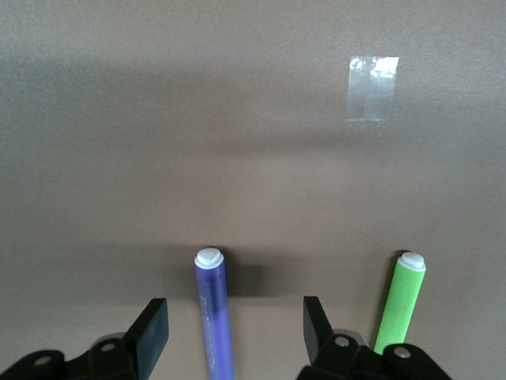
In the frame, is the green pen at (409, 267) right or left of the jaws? right
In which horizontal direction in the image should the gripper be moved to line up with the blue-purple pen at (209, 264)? left
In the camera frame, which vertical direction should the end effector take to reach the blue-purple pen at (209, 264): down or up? up
